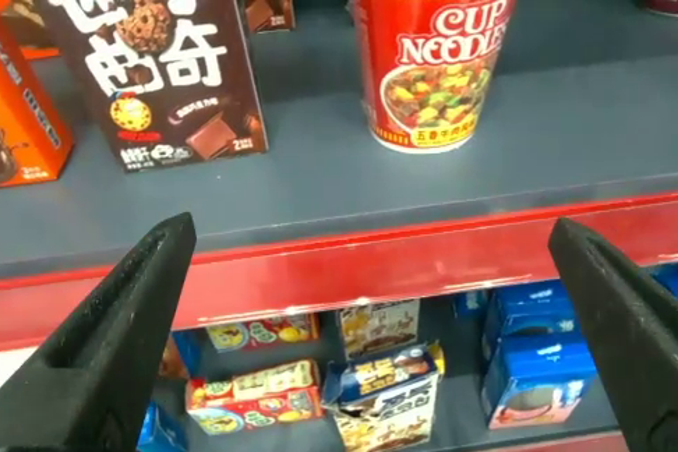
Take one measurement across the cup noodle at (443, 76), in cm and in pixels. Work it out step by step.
Physical size ≈ 6.8 cm
Edges: (363, 76), (491, 76)
Size in the image = 491 − 363 = 128 px
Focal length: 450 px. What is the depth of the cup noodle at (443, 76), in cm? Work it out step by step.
Distance from the camera = focal length × physical size / size in the image = 450 × 6.8 / 128 = 23.9 cm
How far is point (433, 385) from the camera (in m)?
0.463
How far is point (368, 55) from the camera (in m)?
0.230
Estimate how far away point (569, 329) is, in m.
0.508
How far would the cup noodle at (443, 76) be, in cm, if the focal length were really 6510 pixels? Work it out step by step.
Distance from the camera = focal length × physical size / size in the image = 6510 × 6.8 / 128 = 345.8 cm
